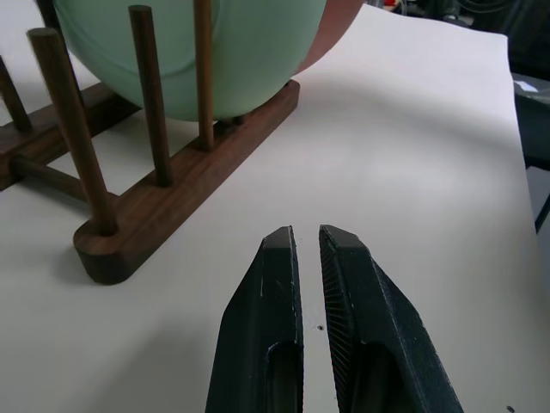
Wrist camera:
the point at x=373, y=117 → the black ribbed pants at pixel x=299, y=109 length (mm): No black ribbed pants in view.
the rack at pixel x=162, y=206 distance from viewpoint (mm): 157
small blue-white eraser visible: N.
